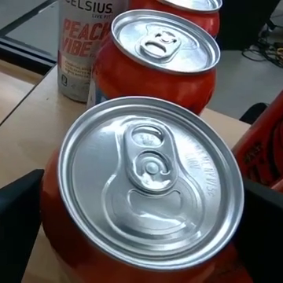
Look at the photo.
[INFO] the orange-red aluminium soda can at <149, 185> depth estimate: 7.0 cm.
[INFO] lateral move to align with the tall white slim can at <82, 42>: Left: 3.4 cm.
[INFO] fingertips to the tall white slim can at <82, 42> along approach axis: 12.4 cm.
